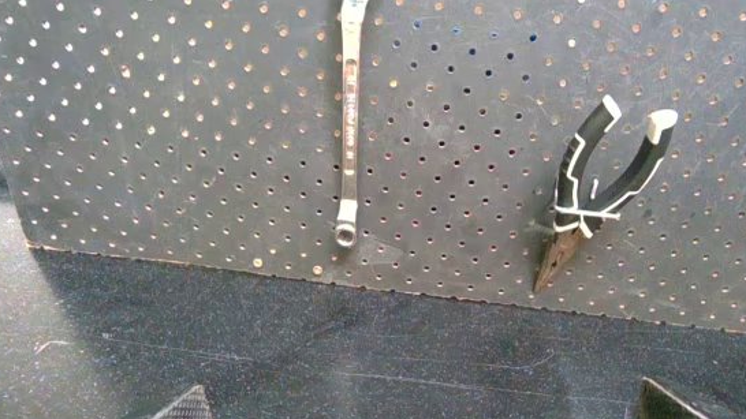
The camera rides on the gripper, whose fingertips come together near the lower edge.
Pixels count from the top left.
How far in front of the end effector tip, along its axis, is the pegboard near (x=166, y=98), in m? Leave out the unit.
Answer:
0.26
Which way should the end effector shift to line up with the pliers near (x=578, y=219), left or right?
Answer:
right
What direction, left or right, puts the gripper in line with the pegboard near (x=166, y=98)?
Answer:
left
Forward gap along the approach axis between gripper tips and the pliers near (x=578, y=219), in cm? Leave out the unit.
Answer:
22
